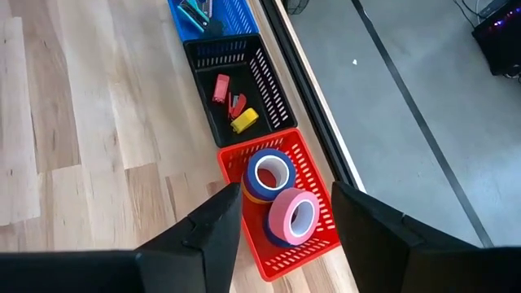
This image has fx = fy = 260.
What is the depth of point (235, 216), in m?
0.090
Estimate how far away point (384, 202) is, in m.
1.401
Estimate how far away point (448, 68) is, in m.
2.009
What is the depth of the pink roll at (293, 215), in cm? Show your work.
Physical size ~ 5.7 cm
Edges: (285, 240), (302, 190)
Size in pixels = sqrt((302 - 285)**2 + (240 - 190)**2) = 53 px
Depth = focal length * physical size / size in pixels = 260 * 5.7 / 53 = 28.0 cm
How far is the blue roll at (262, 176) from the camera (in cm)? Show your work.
Physical size ~ 6.4 cm
Edges: (247, 188), (289, 159)
Size in pixels = sqrt((289 - 247)**2 + (188 - 159)**2) = 51 px
Depth = focal length * physical size / size in pixels = 260 * 6.4 / 51 = 32.6 cm
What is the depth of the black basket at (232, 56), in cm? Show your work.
Physical size ~ 11.3 cm
Edges: (201, 97), (275, 73)
Size in pixels = sqrt((275 - 201)**2 + (97 - 73)**2) = 78 px
Depth = focal length * physical size / size in pixels = 260 * 11.3 / 78 = 37.7 cm
